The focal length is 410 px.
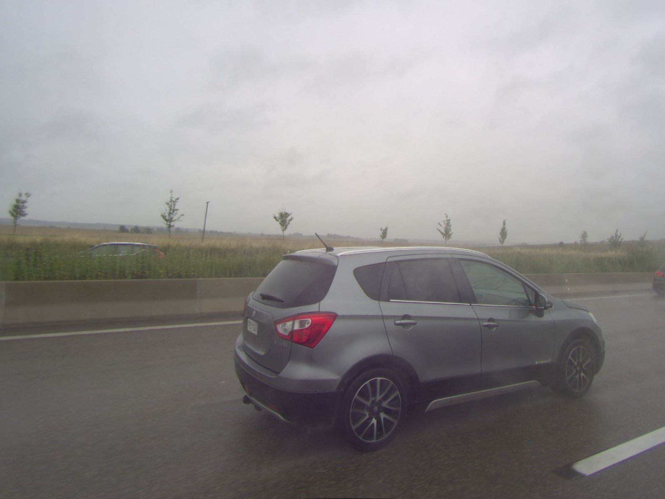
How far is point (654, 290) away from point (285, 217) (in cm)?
2804

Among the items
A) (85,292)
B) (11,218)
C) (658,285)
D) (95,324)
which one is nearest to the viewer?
(95,324)

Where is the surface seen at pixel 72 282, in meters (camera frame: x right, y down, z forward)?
(-5.33, 0.66, 8.65)

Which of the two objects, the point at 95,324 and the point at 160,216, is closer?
the point at 95,324

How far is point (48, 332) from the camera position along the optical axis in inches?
289

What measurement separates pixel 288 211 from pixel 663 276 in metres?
28.7

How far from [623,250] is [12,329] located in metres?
25.2

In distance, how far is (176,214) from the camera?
33011 millimetres

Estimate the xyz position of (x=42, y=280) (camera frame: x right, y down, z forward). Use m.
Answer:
(-5.74, 0.58, 8.40)

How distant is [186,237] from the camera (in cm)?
3133

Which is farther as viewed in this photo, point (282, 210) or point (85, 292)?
point (282, 210)

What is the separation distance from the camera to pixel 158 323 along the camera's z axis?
8.35 feet

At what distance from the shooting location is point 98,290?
886 cm

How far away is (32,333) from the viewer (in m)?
7.32

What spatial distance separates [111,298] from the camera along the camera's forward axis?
30.0ft

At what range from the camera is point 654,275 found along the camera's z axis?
14226 millimetres

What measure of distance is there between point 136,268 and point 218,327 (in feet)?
26.4

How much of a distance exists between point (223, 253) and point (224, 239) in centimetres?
2183

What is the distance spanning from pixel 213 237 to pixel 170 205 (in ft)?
14.0

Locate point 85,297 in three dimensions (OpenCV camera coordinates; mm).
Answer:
(-5083, 945, 8689)

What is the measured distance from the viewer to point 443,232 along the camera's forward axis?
4600 cm

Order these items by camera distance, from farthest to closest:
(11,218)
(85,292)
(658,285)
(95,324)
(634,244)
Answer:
(11,218), (634,244), (658,285), (85,292), (95,324)

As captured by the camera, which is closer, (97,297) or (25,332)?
(25,332)
